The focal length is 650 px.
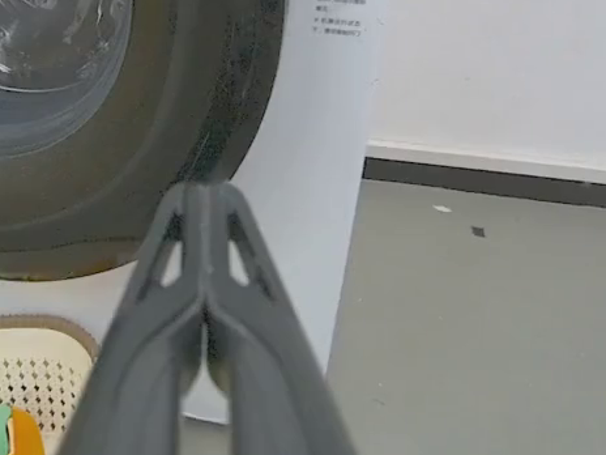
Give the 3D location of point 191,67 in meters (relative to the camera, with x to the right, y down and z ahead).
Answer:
(-0.066, -0.096, 0.373)

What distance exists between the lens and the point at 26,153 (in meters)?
0.452

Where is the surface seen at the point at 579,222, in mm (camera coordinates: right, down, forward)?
(402, -10, 1032)

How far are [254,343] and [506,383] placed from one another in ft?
2.462

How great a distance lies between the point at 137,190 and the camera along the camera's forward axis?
0.432 meters

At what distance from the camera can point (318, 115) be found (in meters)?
0.432

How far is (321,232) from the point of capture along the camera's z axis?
1.615ft

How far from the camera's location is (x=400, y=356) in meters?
0.795

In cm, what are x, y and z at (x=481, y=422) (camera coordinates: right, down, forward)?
(18.2, 20.3, 73.6)

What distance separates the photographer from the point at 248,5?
339 mm

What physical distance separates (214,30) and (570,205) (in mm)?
842

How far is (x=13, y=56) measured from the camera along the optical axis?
462 mm

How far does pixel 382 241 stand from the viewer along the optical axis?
0.956m

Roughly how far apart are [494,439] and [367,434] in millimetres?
131

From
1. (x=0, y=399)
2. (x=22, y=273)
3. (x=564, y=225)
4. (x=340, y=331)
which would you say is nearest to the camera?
(x=22, y=273)

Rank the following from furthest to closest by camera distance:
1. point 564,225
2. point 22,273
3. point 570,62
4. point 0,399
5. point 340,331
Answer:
point 564,225 → point 570,62 → point 340,331 → point 0,399 → point 22,273

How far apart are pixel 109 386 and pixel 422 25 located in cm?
89.8

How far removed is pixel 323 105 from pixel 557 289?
0.597 meters

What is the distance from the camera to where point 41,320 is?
22.55 inches

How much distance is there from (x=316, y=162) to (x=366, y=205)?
569 mm

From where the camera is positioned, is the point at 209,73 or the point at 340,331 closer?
the point at 209,73

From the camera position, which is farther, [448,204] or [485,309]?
[448,204]
